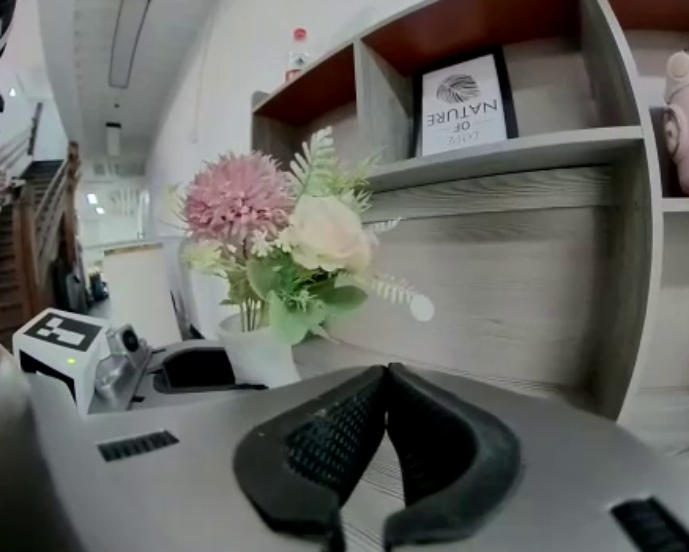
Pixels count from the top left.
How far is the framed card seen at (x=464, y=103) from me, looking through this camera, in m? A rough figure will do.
About 0.27 m.
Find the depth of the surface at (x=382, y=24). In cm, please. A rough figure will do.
I'd say 23 cm.
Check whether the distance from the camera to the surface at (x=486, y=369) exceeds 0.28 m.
yes
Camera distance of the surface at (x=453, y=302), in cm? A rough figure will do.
The depth is 40 cm.
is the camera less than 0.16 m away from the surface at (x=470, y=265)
no
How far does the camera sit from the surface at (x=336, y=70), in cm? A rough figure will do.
Roughly 34 cm.
